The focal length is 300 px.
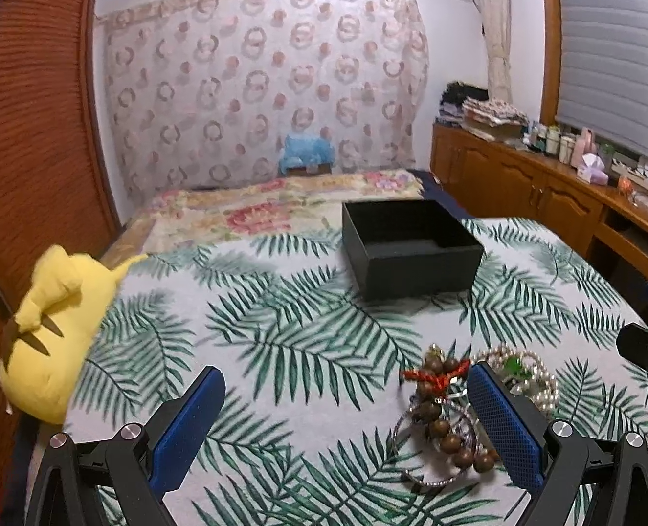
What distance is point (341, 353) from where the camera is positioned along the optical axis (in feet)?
0.82

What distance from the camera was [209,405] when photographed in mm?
93

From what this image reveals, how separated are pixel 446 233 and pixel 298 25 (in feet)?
6.56

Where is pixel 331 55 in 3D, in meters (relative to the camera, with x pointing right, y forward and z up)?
(0.020, 1.707, 1.420)

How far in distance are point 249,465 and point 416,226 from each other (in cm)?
34.1

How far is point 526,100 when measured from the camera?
1483mm

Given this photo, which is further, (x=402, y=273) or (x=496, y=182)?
(x=496, y=182)

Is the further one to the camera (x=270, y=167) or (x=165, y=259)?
(x=270, y=167)

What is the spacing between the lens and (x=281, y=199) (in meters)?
1.29

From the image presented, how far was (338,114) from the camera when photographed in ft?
6.39

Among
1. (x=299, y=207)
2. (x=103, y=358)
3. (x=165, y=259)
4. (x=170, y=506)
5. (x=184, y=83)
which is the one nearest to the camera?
(x=170, y=506)

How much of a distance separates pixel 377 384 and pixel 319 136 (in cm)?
206.0

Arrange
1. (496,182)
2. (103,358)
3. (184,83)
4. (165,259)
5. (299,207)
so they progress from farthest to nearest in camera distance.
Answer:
(184,83) > (496,182) > (299,207) > (165,259) > (103,358)

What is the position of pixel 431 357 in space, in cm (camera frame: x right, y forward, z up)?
(8.4, 21.8, -7.4)

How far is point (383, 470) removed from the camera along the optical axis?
162 mm

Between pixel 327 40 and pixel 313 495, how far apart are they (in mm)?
2237

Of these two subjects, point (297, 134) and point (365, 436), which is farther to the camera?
point (297, 134)

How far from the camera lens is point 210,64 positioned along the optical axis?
62.51 inches

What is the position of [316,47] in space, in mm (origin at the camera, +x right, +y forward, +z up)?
(-80, 1662, 1464)

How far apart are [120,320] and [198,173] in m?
1.95

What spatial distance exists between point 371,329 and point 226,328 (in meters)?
0.14

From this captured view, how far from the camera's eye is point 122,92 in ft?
4.95

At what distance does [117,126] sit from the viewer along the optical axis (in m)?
1.63
